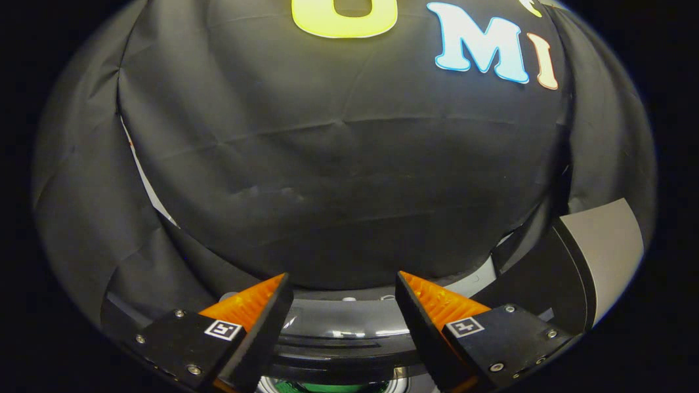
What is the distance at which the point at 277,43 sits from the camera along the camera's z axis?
1.212 ft

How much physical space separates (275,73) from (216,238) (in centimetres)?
60.5

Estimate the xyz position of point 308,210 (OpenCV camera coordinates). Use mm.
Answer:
(-127, 50, 663)

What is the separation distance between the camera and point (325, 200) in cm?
66.0

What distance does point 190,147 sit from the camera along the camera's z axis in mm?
428

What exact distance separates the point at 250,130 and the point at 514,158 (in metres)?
0.895

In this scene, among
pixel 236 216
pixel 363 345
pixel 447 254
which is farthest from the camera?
pixel 447 254

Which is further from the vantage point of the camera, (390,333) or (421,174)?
(421,174)

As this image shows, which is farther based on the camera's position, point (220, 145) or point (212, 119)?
point (220, 145)

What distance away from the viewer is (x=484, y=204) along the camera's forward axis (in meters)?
0.755

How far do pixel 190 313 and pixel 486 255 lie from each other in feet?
4.238

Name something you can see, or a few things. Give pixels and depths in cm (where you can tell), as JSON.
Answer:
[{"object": "washing machine", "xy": [341, 332], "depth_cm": 25.5}, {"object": "lid", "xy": [604, 254]}, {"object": "clothes", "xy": [331, 390]}]

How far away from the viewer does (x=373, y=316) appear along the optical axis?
275 mm

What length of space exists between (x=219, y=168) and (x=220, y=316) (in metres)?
0.528

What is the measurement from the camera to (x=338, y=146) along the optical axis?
0.574m

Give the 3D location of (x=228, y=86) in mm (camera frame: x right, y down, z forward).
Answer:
(-292, -300, 391)

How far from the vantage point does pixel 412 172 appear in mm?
648

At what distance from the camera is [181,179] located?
0.455 meters
